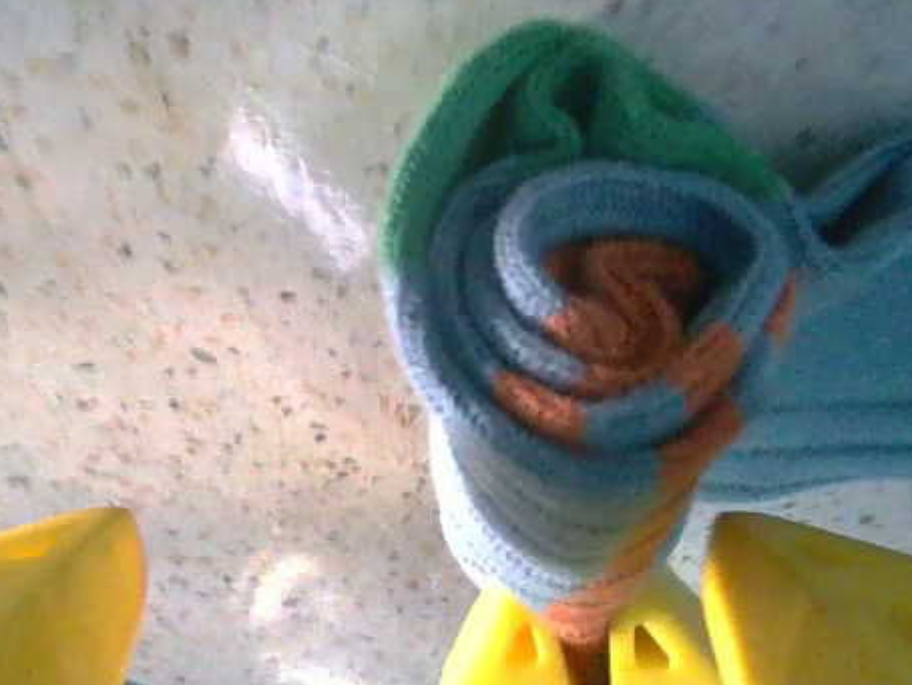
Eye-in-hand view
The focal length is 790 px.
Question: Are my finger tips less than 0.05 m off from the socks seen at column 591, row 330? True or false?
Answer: true

